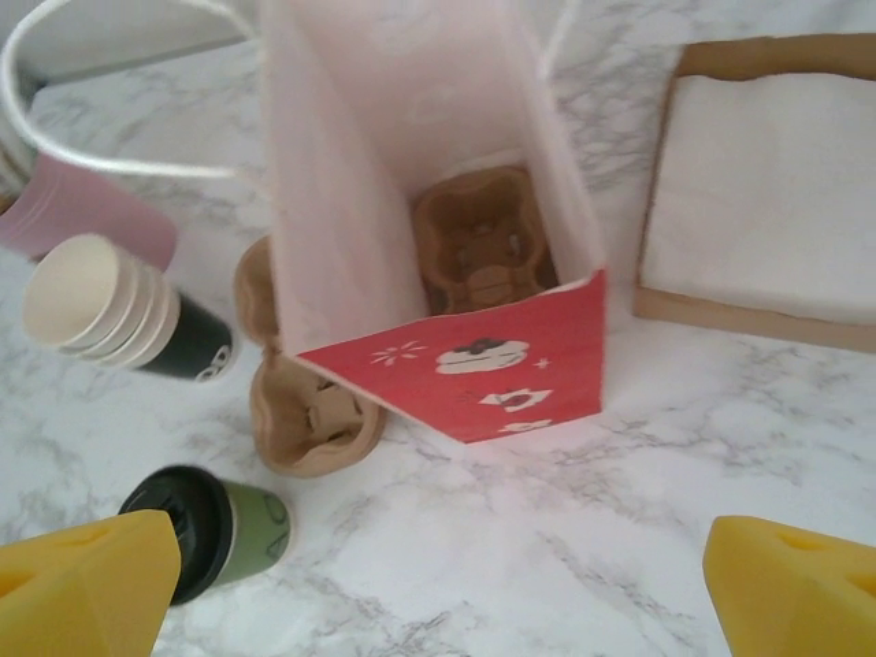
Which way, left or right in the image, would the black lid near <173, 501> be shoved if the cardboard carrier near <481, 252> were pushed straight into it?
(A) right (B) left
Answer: B
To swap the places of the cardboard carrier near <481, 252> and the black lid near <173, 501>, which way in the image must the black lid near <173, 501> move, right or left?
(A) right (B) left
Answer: A
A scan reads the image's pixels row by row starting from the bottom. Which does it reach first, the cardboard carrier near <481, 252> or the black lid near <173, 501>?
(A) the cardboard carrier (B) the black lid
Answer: B
